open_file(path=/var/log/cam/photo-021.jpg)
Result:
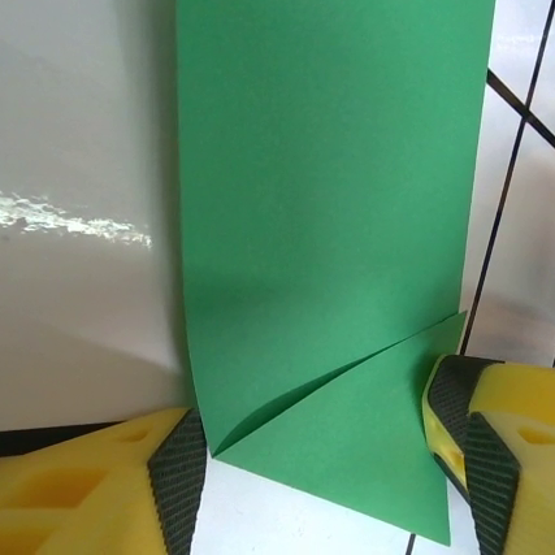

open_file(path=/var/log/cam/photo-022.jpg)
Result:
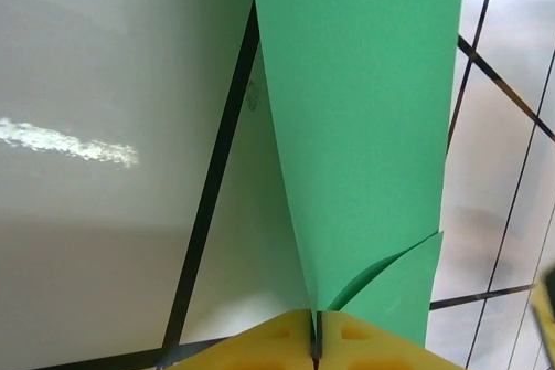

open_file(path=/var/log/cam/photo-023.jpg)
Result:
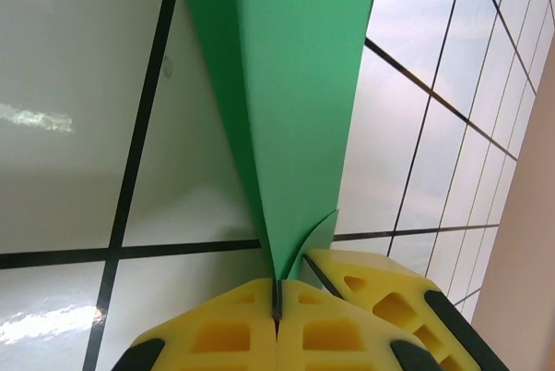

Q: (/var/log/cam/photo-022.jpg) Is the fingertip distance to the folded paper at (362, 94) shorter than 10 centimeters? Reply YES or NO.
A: YES.
